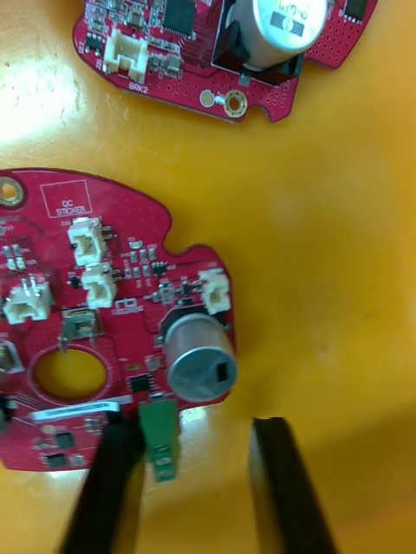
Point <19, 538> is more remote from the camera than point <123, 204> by 4 cm.
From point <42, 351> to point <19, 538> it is 7 cm.
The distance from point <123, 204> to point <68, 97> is 3 cm.
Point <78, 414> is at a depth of 10 cm.
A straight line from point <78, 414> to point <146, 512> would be 5 cm long.
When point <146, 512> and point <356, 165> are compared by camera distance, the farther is point <146, 512>.
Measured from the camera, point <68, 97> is 8 cm away.
